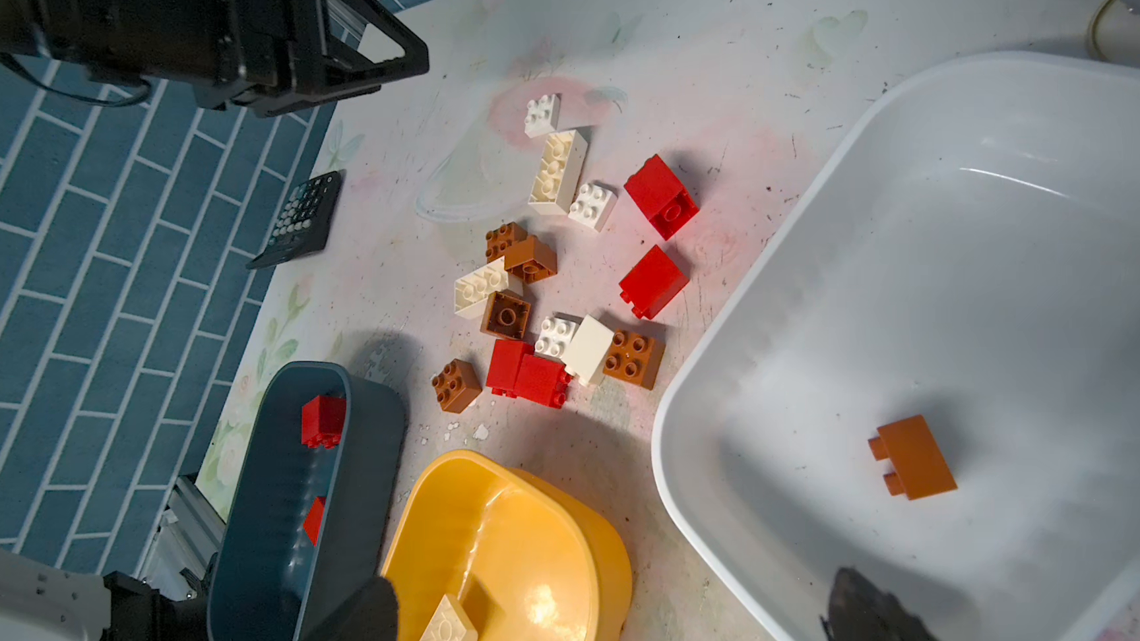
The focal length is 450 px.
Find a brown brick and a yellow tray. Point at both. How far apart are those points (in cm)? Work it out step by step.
Brown brick: pixel (635, 354), depth ≈ 30.3 cm
Yellow tray: pixel (499, 541), depth ≈ 34.0 cm
Offset across the image ≈ 16.9 cm
Depth offset = 34.0 − 30.3 = 3.7 cm
Distance = √(offset across the image² + depth offset²) = √(16.9² + 3.7²) = 17.3 cm
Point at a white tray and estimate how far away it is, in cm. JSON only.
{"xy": [987, 280], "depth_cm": 22.8}
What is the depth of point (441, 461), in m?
0.304
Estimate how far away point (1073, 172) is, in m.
0.213
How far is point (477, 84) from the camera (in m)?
0.516
